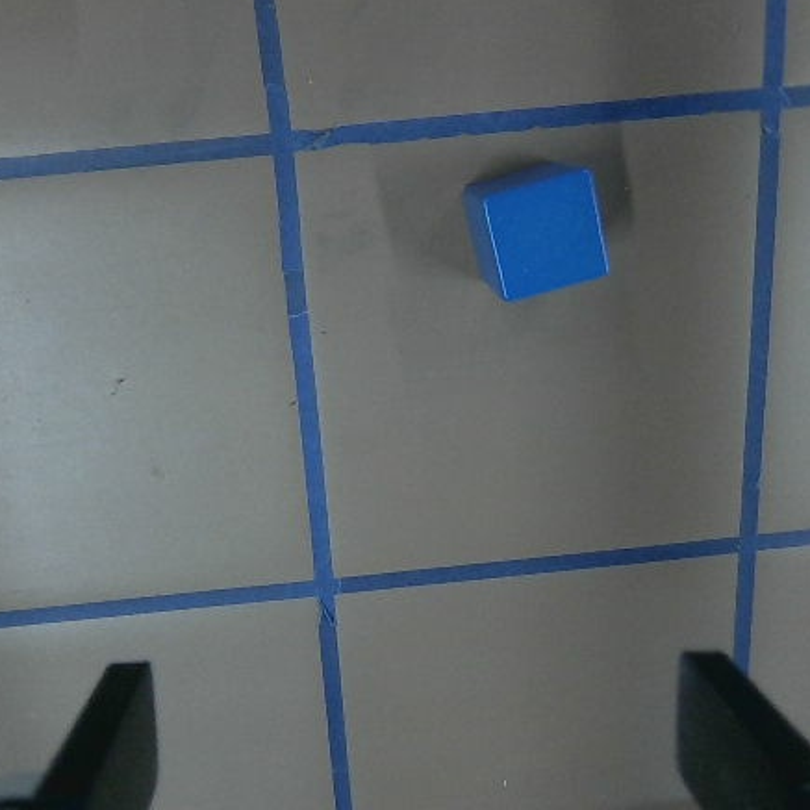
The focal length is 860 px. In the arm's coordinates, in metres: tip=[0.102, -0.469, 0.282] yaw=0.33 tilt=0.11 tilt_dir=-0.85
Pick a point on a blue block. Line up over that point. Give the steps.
Blue block: at (534, 217)
Where the gripper would land: (346, 359)
Error right in the image ≈ 0.082 m
Error up in the image ≈ 0.072 m
Image right, in the arm's axes = (cos(yaw), sin(yaw)) = (cos(0.33), sin(0.33)) = (0.946, 0.324)
Image up, in the arm's axes = (-sin(yaw), cos(yaw)) = (-0.324, 0.946)
Move = error right × image right + error up × image up = 0.082 × (0.946, 0.324) + 0.072 × (-0.324, 0.946) = (0.054, 0.095) m
Goal = tip + move = (0.102, -0.469) + (0.054, 0.095) = (0.156, -0.374) m
Length of the move = √(0.054² + 0.095²) = 0.109 m
Lined up already (within 0.02 m)? 0.109 ≥ 0.02, so no
